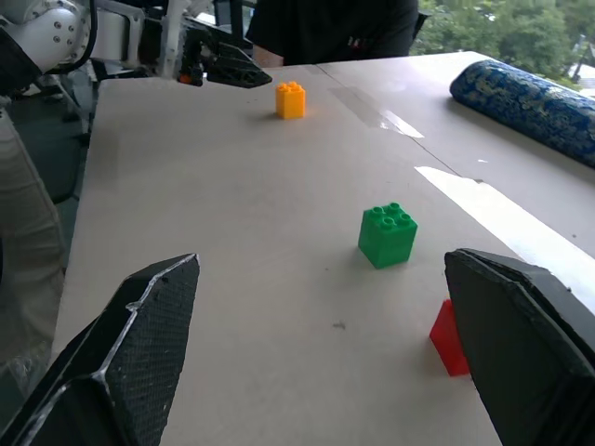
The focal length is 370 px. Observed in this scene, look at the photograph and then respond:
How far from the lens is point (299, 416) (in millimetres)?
200

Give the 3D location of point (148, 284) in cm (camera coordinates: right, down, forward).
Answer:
(-2.9, 1.3, 7.4)

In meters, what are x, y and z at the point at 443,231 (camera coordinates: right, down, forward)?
(0.134, 0.009, 0.324)

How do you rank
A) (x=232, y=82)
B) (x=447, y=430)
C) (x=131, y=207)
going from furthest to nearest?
1. (x=232, y=82)
2. (x=131, y=207)
3. (x=447, y=430)

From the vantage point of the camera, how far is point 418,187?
0.380m

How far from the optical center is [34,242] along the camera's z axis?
82.0cm

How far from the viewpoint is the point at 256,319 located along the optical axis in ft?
0.819

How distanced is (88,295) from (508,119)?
529 mm

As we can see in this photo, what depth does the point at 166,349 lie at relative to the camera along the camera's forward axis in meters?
0.078

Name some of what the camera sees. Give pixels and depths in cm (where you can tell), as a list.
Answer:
- green cube (388,233): 27.1 cm
- red cube (451,339)

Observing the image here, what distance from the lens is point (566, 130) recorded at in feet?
1.393

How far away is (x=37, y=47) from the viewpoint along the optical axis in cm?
31.6

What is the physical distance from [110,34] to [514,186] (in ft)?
1.429

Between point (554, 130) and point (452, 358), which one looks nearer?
point (452, 358)

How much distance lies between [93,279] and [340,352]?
189mm

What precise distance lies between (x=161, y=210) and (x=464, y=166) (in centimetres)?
32.7

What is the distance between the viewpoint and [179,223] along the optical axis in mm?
325

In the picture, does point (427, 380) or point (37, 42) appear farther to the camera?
point (37, 42)
